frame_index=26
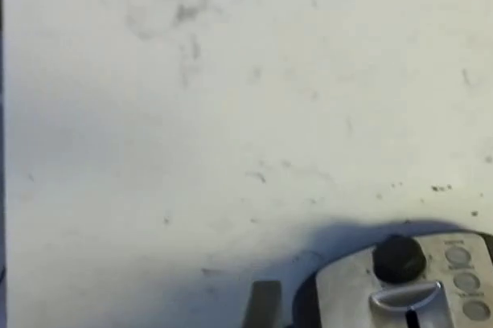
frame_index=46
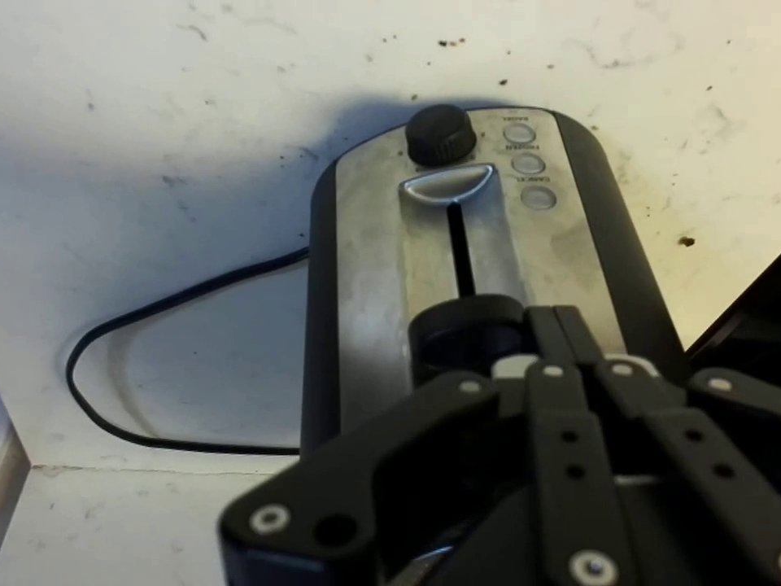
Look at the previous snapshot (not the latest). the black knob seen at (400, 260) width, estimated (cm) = 2.8
